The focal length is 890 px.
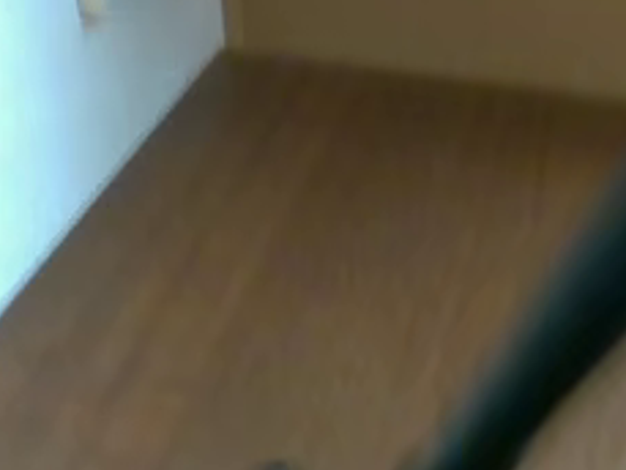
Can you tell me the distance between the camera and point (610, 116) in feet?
2.540

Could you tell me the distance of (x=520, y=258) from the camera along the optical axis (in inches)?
24.80

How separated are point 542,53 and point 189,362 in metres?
0.444

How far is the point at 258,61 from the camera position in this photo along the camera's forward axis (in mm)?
871

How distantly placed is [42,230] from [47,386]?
0.130m

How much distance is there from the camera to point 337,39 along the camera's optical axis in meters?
0.863

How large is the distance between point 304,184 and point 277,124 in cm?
9.4

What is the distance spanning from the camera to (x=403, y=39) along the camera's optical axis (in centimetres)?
83.8

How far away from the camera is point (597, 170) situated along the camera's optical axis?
707 mm

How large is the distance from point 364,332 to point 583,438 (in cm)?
15.2

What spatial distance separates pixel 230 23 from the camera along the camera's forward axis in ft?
2.926

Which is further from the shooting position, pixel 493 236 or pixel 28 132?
pixel 493 236

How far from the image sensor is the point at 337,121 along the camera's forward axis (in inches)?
30.72

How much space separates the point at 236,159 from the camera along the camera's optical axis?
2.425 ft

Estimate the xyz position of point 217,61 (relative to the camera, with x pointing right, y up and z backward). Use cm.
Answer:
(-9.2, 17.1, -87.3)

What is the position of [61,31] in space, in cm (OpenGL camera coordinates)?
(-17.0, 14.0, -61.5)

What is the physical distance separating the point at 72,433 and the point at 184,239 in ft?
0.591

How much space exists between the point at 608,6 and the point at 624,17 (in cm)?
1.7

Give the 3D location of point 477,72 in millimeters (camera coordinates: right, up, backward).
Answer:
(158, 156, -834)
